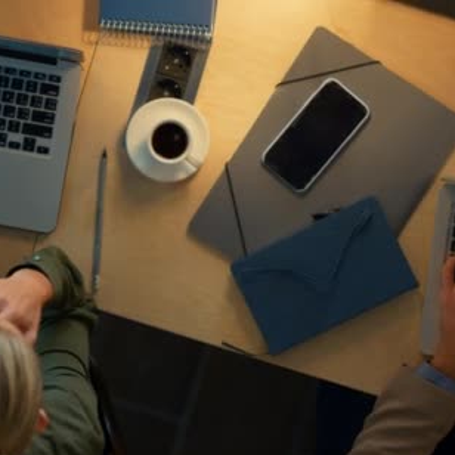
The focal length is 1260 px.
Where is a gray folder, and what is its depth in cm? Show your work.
Pixel: (353, 173)
Edge pixels: (191, 232), (433, 99)
Size in pixels = sqrt((433 - 191)^2 + (232 - 99)^2) = 276 px
True size ≈ 34.8 cm
Depth = focal length * true size / size in pixels = 1260 * 34.8 / 276 = 158.9 cm
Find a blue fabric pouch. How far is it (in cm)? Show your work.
Pixel: (324, 275)
Edge pixels: (250, 310), (395, 240)
Size in pixels = sqrt((395 - 250)^2 + (310 - 240)^2) = 161 px
True size ≈ 20.1 cm
Depth = focal length * true size / size in pixels = 1260 * 20.1 / 161 = 157.3 cm
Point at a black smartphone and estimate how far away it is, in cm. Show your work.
Pixel: (315, 135)
Edge pixels: (279, 179), (352, 92)
Size in pixels = sqrt((352 - 279)^2 + (179 - 92)^2) = 114 px
True size ≈ 14.2 cm
Depth = focal length * true size / size in pixels = 1260 * 14.2 / 114 = 156.9 cm
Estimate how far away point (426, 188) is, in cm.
158.8
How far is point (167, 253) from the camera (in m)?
1.591
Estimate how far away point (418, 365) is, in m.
1.580
